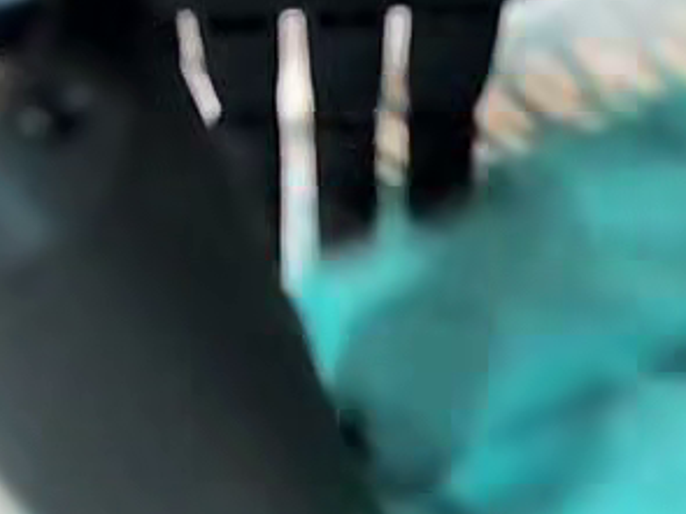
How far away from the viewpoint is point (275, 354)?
71 millimetres

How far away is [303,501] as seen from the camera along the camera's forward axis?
8.0cm

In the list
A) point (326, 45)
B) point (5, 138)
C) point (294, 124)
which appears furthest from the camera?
point (294, 124)

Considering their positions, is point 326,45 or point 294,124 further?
point 294,124

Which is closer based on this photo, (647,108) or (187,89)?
(187,89)

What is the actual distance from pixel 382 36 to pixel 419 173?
0.074 feet

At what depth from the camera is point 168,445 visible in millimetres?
67

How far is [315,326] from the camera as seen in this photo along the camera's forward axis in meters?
0.109

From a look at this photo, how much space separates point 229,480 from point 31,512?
0.020m

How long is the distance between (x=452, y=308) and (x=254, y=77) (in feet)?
0.154

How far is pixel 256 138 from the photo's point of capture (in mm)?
110

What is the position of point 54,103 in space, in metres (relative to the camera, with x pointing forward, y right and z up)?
(0.051, -0.021, 0.011)

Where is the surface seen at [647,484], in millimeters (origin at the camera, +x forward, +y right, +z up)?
(96, 39, -29)

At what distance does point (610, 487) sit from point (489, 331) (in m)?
0.025

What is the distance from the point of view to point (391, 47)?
0.322 ft

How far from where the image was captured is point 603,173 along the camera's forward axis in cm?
11.2

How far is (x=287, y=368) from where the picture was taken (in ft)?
0.241

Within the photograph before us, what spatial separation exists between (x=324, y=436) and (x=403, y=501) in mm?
28

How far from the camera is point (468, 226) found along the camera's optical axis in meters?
0.110

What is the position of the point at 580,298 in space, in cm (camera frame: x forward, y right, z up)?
(10.5, 3.5, -0.6)

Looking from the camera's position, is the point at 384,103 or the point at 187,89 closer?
the point at 187,89

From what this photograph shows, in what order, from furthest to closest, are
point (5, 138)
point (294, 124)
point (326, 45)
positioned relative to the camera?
1. point (294, 124)
2. point (326, 45)
3. point (5, 138)

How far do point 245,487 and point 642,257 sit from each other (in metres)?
0.067
